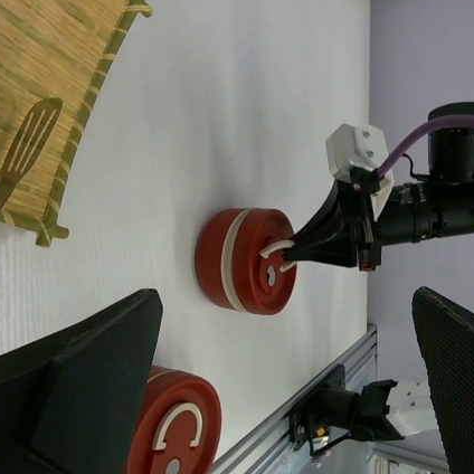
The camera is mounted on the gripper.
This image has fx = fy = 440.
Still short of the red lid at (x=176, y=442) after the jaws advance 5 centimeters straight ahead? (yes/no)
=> no
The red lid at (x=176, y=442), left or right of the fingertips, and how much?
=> 8.8 centimeters to the left
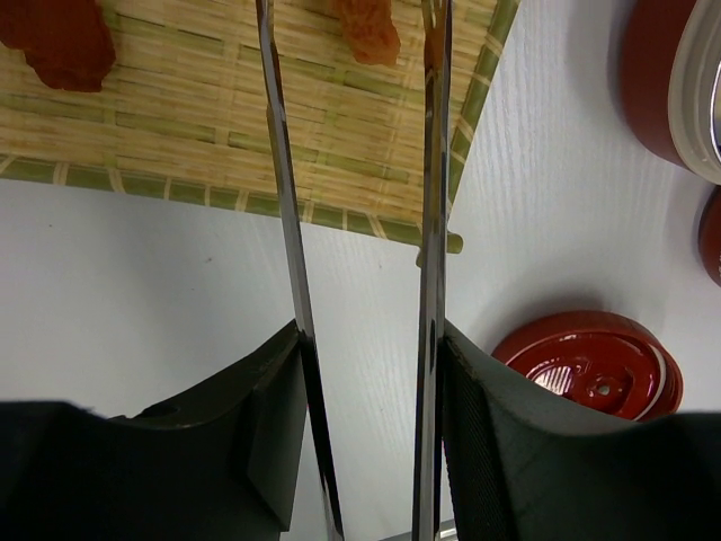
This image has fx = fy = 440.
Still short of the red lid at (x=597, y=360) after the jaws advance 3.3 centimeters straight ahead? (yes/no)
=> yes
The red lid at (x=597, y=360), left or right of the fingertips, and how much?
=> 14.1 centimeters to the right
